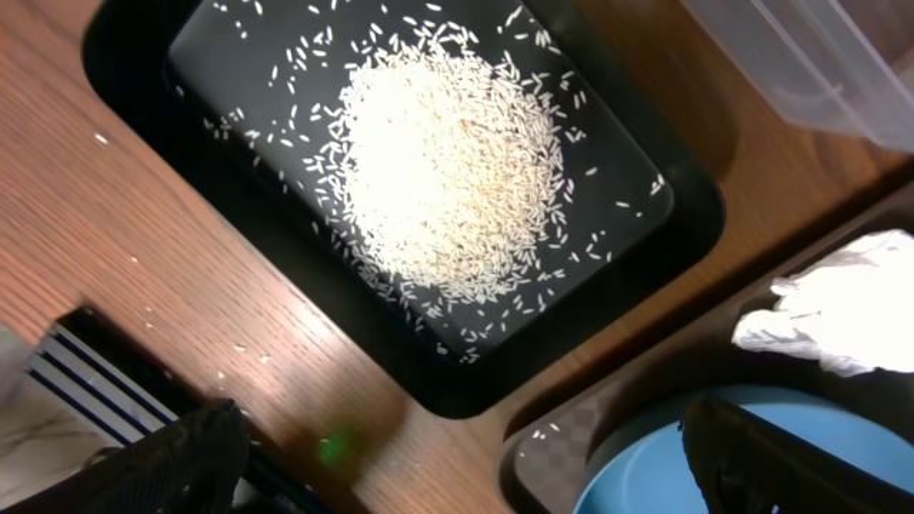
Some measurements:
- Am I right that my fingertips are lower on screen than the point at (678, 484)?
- No.
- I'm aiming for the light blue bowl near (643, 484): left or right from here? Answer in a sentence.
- The light blue bowl near (643, 484) is positioned to the gripper's right.
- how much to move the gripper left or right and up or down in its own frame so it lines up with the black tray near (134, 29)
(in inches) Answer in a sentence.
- In gripper coordinates, pointing the fingers straight at the black tray near (134, 29) calls for a shift of 6.4 in to the left and 2.9 in up.
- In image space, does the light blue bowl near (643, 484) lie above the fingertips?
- No.
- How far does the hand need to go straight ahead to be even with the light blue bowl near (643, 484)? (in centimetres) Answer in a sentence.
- Moving straight along its axis, the tool tip reaches the level of the light blue bowl near (643, 484) after 14.0 cm.
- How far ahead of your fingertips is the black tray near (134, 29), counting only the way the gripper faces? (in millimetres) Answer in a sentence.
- The gripper's remaining advance to be level with the black tray near (134, 29) is 186 mm.
